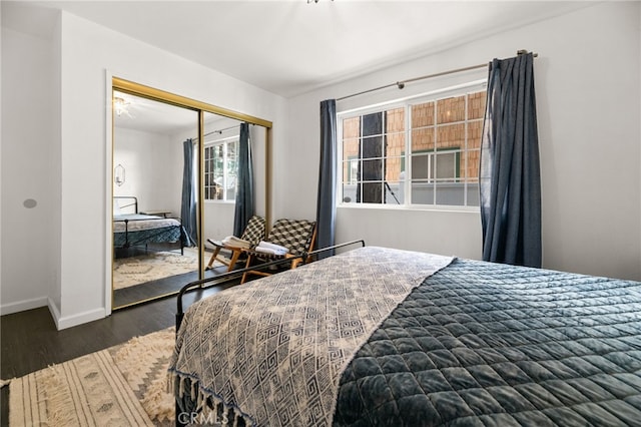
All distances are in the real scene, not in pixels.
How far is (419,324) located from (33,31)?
12.8ft

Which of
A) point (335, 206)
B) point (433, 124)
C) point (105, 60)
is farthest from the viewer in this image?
point (335, 206)

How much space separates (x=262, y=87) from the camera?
390 centimetres

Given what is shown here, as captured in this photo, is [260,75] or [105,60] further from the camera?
[260,75]

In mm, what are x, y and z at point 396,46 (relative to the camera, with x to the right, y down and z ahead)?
(746, -1646, 2801)

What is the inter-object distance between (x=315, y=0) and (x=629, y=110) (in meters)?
2.44

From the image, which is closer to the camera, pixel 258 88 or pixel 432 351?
pixel 432 351

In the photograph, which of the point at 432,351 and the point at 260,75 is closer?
the point at 432,351

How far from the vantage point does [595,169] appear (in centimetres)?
219

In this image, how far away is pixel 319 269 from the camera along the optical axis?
1.71 metres

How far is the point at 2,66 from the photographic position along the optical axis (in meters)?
2.51

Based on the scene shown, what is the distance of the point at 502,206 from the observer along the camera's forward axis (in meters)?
2.40

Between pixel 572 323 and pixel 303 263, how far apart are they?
282cm

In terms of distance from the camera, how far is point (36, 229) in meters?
2.74

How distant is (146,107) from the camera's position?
113 inches

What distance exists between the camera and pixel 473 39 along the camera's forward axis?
8.70ft

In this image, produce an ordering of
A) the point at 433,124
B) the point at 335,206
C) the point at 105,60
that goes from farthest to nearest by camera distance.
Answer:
the point at 335,206 > the point at 433,124 > the point at 105,60

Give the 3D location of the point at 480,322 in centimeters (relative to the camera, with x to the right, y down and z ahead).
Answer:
(59, 40, 104)

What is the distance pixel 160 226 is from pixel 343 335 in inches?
115

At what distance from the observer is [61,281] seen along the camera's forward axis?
2318 mm

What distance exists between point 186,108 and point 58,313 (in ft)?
7.41

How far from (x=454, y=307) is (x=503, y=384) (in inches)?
18.8

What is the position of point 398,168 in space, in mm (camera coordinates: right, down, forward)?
(917, -527, 3354)
